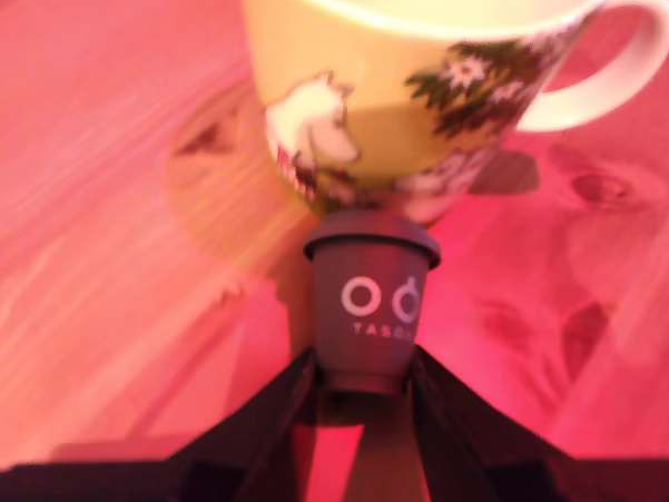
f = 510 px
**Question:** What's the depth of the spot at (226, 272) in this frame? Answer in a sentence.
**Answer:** The spot at (226, 272) appears at a camera distance of 5.9in.

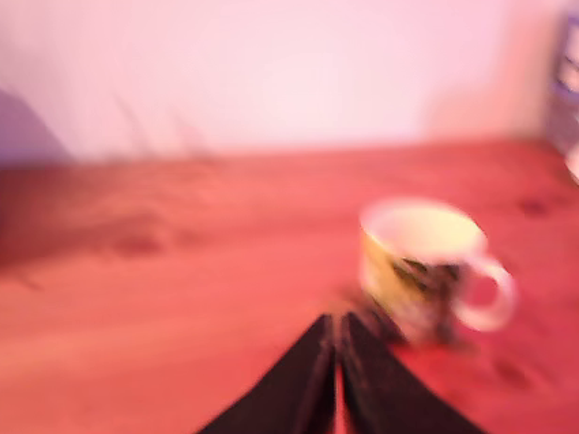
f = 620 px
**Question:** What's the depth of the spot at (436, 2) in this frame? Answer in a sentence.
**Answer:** The spot at (436, 2) appears at a camera distance of 29.5in.

